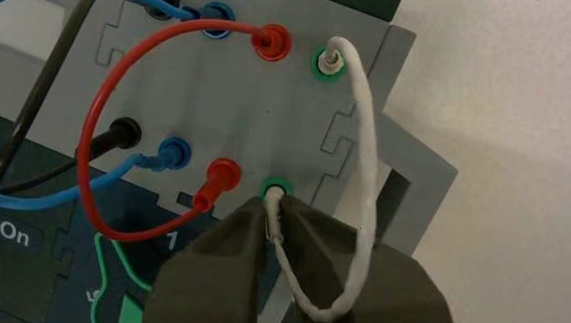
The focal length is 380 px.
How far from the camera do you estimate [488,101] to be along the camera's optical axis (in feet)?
0.756

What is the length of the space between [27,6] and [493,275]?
0.303 metres

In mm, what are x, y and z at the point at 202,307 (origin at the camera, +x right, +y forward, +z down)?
(-15, 70, 27)

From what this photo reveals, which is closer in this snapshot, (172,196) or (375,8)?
(375,8)

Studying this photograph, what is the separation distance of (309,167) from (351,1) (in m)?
0.066

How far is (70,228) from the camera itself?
0.175m

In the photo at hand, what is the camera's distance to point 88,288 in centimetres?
18.3

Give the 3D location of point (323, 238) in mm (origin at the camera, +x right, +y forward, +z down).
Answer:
(9, 98, 19)

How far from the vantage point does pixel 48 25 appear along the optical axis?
0.489 ft

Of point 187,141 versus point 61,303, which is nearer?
point 187,141

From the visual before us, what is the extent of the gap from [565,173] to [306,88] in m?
0.185

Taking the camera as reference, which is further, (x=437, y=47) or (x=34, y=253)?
(x=437, y=47)

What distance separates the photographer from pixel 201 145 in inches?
6.24

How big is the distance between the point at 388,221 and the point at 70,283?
15.6cm

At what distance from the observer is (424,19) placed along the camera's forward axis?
0.719 ft

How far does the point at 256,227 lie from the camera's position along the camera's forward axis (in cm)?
10.8

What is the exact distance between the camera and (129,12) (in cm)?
14.5

